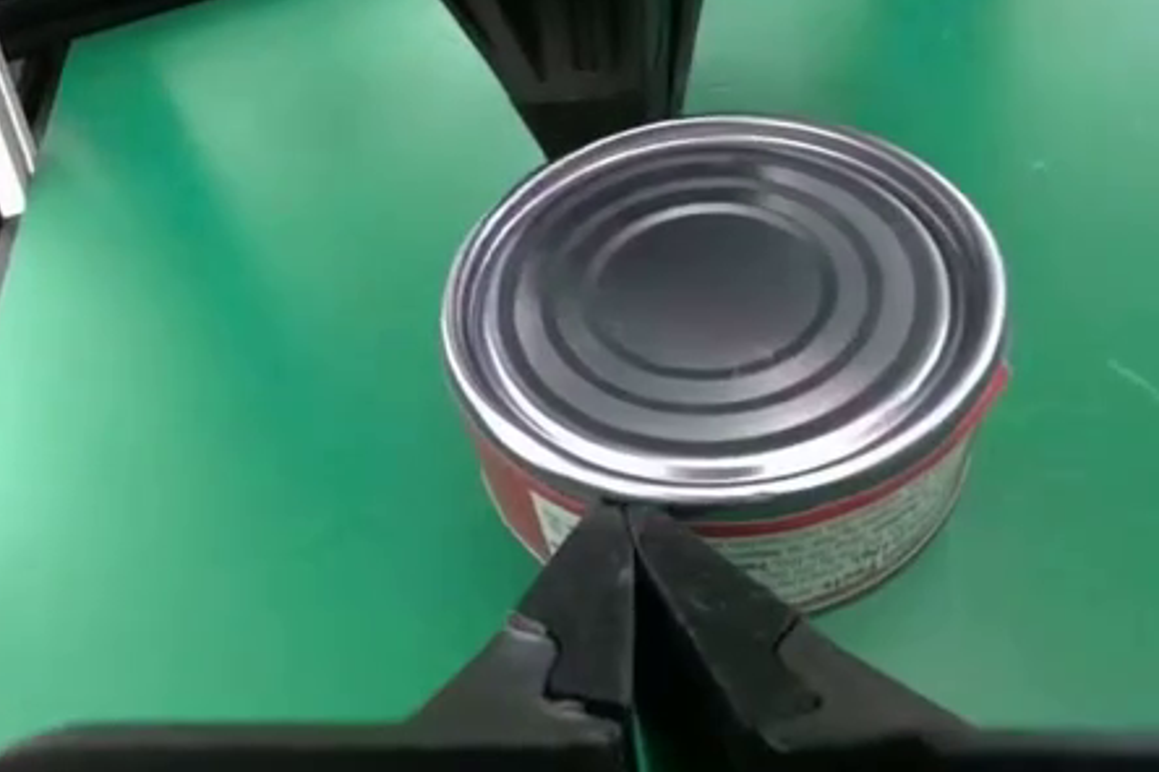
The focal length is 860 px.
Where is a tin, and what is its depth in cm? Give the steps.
Location: (726, 293)
Opposite edges: (448, 294), (988, 402)
Size in the image = sqrt((988 - 448)^2 + (402 - 294)^2) = 551 px
Actual size ≈ 7.8 cm
Depth = focal length * actual size / size in the image = 860 * 7.8 / 551 = 12.2 cm
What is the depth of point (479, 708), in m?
0.061
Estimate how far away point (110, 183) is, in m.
0.269
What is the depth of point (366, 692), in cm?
14.3
